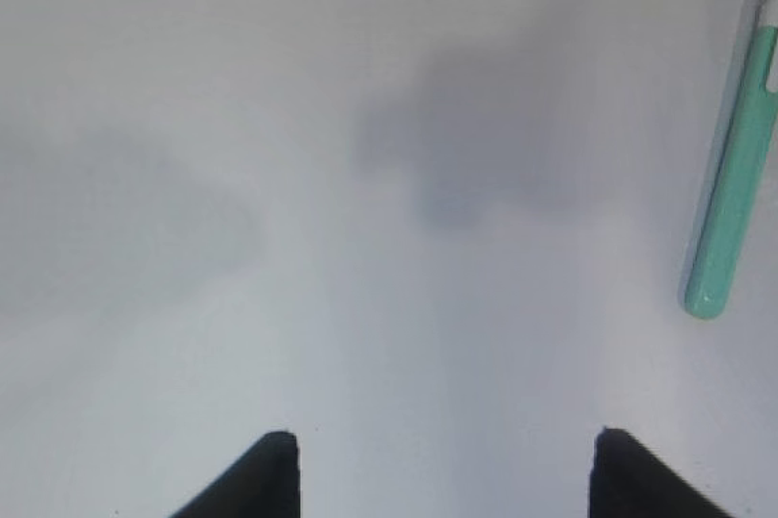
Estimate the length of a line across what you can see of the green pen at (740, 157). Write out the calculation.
True size ≈ 1.6 cm
Edges: (723, 153), (764, 163)
Size in pixels = √((764 − 723)² + (163 − 153)²) = 42 px
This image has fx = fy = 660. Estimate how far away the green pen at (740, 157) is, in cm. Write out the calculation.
Depth = focal length × true size / size in pixels = 660 × 1.6 / 42 = 25.1 cm
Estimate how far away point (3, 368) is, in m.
0.242
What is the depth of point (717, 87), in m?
0.270
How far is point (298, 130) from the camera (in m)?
0.249
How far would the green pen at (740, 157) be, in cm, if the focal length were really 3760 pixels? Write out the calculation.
Depth = focal length × true size / size in pixels = 3760 × 1.6 / 42 = 143.2 cm
